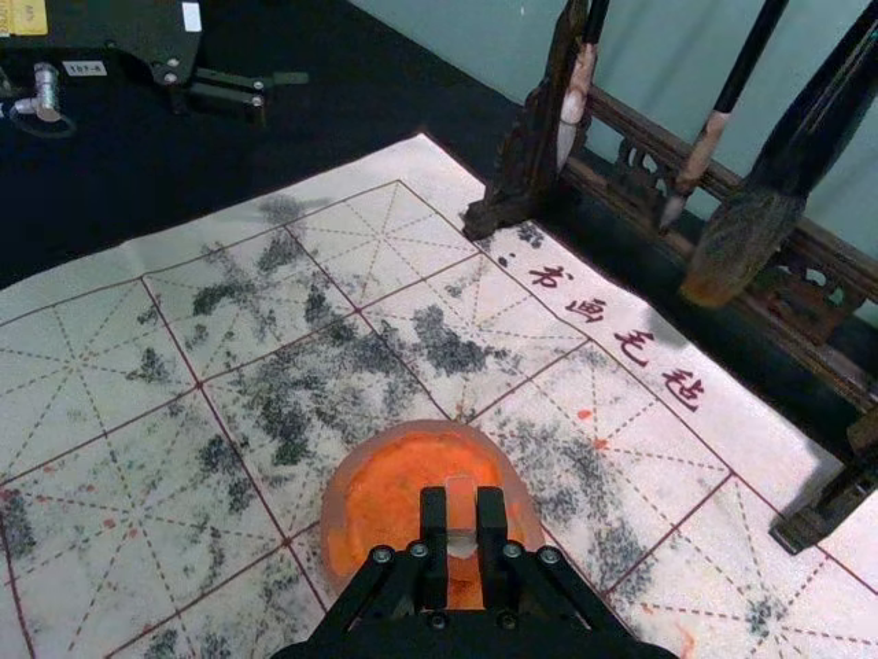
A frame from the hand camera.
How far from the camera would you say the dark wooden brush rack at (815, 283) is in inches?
about 9.5 inches
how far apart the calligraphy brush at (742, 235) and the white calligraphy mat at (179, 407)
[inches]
about 11.0 inches
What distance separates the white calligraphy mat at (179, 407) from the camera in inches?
about 11.0 inches
